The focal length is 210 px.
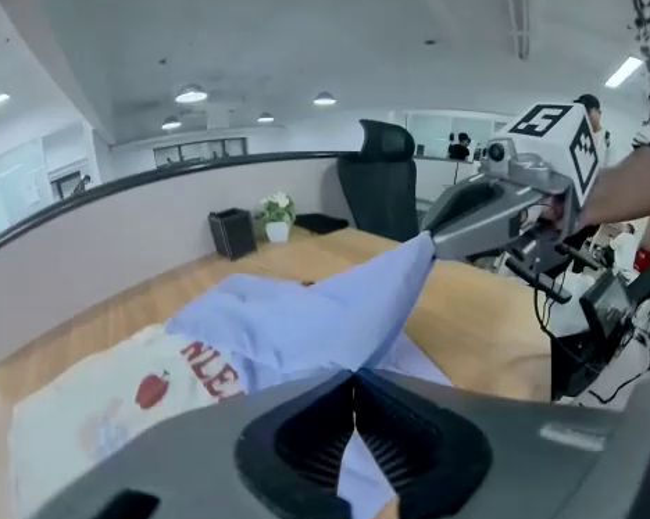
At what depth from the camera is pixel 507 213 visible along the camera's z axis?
4.73 inches

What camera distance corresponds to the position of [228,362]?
0.269 metres

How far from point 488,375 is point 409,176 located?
3.162 ft

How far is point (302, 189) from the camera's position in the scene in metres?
0.765

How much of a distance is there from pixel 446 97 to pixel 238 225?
536.2cm

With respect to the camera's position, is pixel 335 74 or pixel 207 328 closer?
pixel 207 328

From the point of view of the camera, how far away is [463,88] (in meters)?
3.146

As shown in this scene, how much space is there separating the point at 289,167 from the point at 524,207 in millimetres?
698

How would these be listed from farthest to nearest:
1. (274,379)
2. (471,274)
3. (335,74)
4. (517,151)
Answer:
(335,74) > (471,274) > (274,379) > (517,151)

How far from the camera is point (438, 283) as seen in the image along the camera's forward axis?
420 mm

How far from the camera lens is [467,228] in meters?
0.132

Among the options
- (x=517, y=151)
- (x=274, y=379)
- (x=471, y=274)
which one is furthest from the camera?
(x=471, y=274)

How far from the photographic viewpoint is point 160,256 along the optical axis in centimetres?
50.0

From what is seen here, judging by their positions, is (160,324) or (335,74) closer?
(160,324)

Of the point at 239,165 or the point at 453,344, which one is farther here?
the point at 239,165

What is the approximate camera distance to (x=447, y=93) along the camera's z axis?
3.410m

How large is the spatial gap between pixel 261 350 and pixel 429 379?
229mm

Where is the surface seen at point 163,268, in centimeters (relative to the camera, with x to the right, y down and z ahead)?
(-44.8, 2.1, 51.3)

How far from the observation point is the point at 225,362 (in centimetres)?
26.9

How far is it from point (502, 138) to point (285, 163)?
0.648 m

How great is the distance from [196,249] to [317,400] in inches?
24.51

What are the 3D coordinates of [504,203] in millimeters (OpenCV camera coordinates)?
(138, -46, 127)

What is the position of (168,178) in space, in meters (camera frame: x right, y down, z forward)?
(-0.395, -0.205, 0.456)
